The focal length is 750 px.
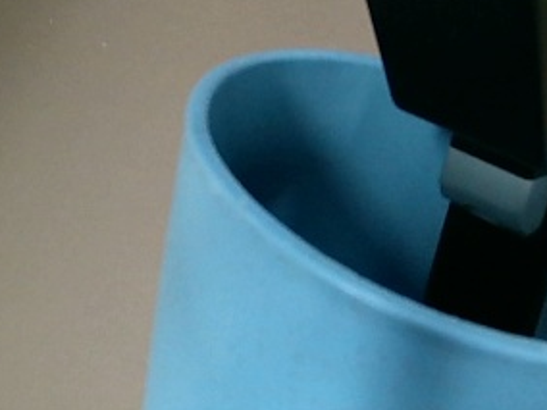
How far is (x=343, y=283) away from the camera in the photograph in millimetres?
102

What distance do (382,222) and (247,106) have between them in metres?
0.050

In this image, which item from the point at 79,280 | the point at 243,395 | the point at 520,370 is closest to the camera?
the point at 520,370

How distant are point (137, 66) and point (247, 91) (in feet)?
1.162

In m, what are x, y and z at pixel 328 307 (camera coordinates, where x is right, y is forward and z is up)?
(0.008, 0.104, -0.014)

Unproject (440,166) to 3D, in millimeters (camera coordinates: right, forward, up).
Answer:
(39, 172, 9)

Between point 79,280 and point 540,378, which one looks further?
point 79,280

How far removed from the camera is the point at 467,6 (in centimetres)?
12.5

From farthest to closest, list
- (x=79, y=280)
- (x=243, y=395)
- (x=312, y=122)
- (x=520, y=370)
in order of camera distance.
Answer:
(x=79, y=280) > (x=312, y=122) > (x=243, y=395) > (x=520, y=370)

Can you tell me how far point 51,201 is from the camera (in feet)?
1.631

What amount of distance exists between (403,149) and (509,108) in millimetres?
41

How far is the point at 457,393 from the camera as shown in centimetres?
10.3

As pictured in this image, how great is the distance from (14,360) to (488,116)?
0.423m

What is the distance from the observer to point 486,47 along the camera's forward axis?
0.128 metres

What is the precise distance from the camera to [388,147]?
17.5 cm

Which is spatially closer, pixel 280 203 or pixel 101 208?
pixel 280 203

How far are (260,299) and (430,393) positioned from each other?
0.028m

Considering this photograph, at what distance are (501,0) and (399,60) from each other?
0.090 feet

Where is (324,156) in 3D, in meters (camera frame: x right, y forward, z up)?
(0.012, 0.177, 0.012)

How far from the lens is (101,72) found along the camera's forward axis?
0.496 metres

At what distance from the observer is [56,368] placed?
0.487 meters

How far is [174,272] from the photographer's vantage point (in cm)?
13.2

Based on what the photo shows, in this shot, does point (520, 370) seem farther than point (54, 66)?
No
